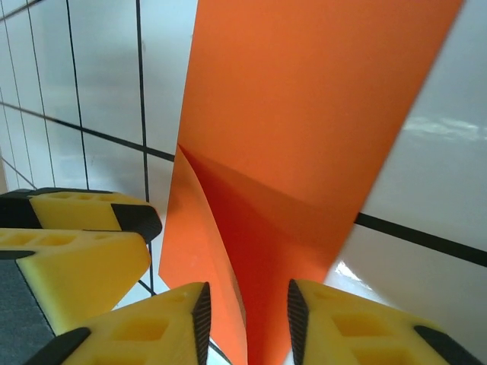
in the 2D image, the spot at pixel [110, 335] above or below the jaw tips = Below.
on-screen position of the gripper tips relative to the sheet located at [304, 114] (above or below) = Below.
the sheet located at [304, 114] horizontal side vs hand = Right.
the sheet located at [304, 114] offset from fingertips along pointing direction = 3.3 cm.
